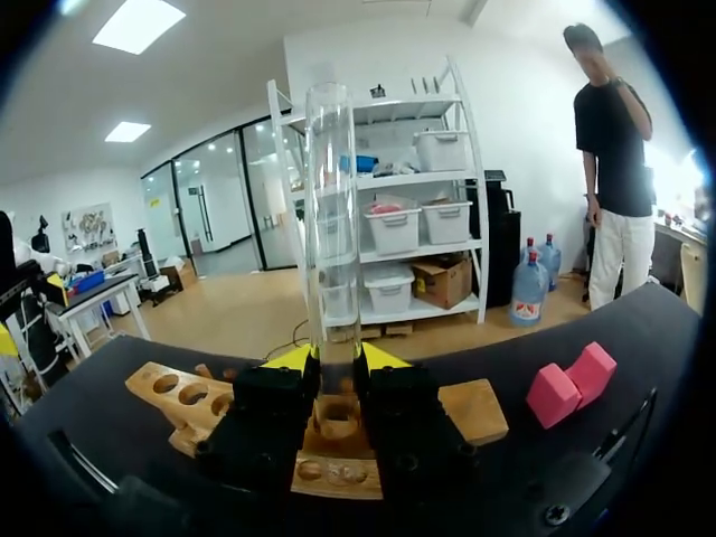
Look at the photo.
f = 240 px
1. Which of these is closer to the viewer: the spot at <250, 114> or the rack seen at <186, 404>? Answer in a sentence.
Checking the spot at <250, 114> against the rack seen at <186, 404>, the one with less depth is the rack seen at <186, 404>.
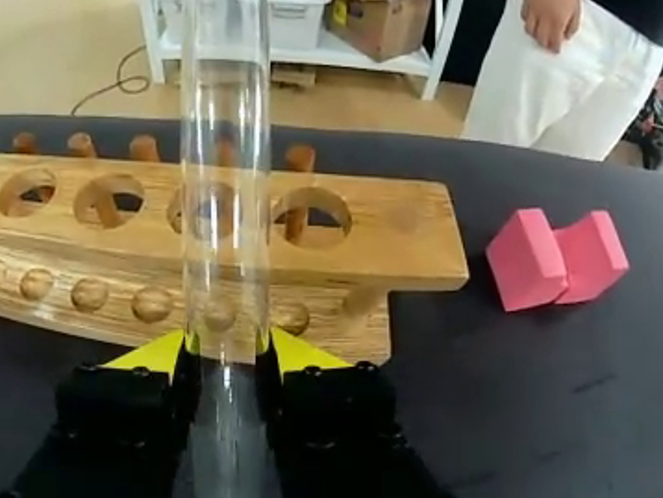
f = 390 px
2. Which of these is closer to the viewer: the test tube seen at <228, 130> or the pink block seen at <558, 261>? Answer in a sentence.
Checking the test tube seen at <228, 130> against the pink block seen at <558, 261>, the one with less depth is the test tube.
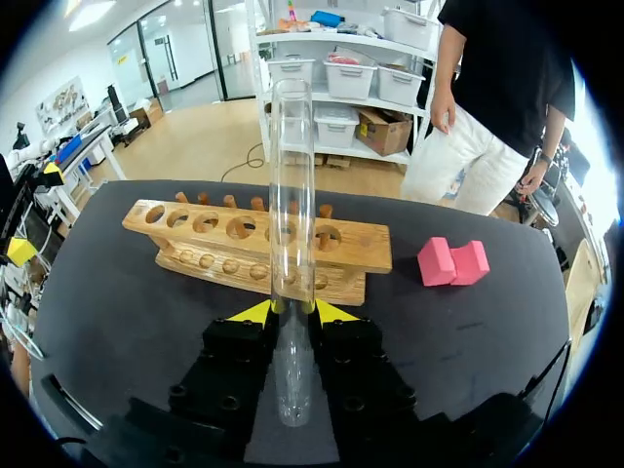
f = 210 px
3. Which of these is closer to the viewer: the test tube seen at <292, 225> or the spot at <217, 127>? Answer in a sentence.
Checking the test tube seen at <292, 225> against the spot at <217, 127>, the one with less depth is the test tube seen at <292, 225>.
